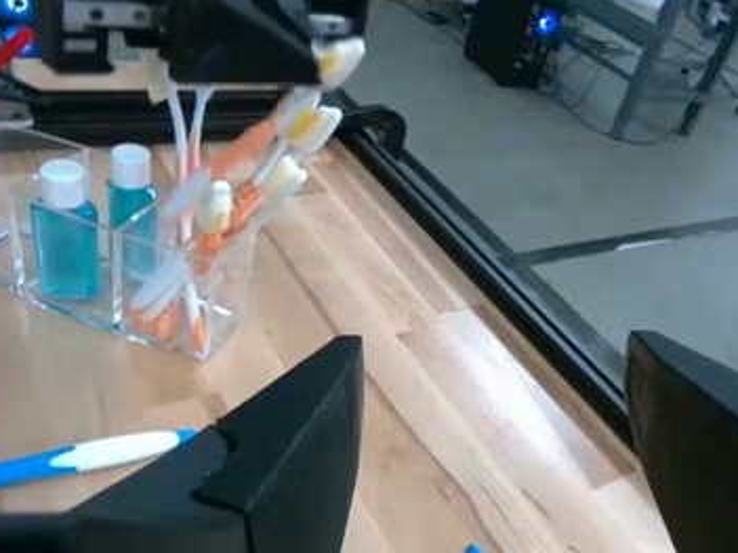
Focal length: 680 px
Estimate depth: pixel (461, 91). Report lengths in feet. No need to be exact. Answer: 11 feet
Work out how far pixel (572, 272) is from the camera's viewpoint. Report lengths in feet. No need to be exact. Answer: 7 feet
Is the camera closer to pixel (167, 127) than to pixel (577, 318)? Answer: Yes
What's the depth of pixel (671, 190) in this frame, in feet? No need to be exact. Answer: 10 feet
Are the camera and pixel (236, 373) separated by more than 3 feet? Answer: No
